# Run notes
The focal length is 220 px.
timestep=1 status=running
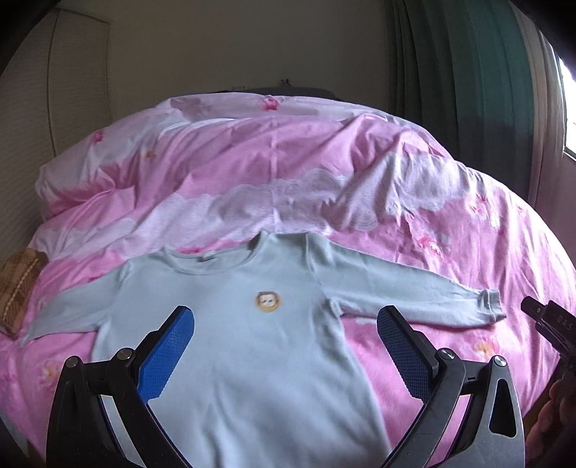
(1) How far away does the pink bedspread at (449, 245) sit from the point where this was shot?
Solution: roughly 0.305 m
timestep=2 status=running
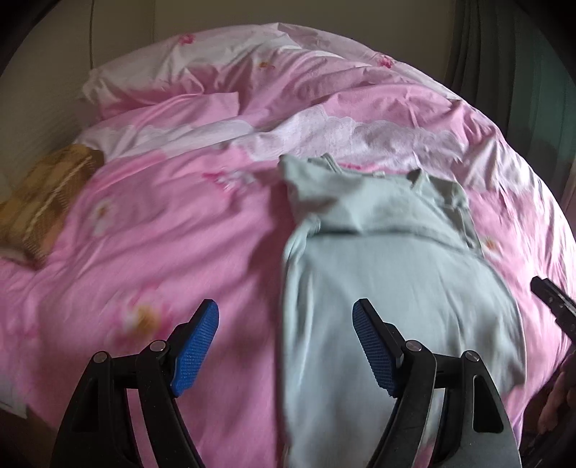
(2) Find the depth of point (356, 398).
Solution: roughly 0.119 m
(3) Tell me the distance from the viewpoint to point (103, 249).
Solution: roughly 0.173 m
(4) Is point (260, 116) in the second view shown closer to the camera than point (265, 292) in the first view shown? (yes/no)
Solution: no
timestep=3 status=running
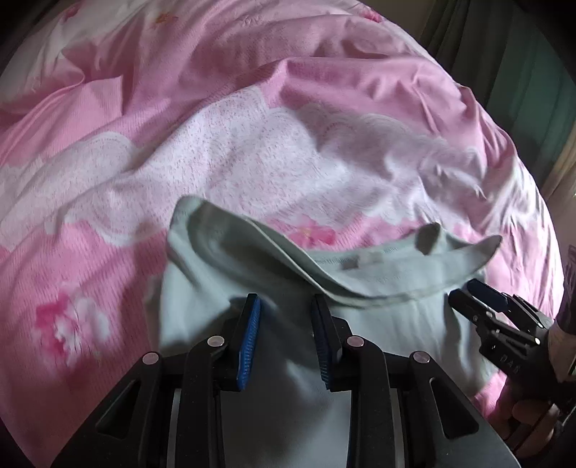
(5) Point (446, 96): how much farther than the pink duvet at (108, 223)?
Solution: roughly 0.082 m
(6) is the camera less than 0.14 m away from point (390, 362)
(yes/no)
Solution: yes
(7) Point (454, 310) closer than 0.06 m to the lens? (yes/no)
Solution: no
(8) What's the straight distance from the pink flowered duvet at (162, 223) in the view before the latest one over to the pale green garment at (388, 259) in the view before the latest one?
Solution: roughly 0.225 m
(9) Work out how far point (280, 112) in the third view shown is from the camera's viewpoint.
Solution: roughly 0.172 m
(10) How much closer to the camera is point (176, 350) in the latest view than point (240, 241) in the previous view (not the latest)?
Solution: 0.114 m
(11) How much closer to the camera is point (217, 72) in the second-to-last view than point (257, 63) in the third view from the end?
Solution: 1.129 m
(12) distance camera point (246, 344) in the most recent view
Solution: roughly 0.078 m
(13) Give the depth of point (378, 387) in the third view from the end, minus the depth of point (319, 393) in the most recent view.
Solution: 0.075 m
